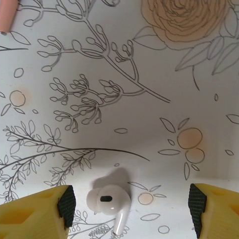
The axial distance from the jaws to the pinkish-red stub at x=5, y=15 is 3.5cm.
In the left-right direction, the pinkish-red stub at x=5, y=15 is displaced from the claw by 6.0cm left.
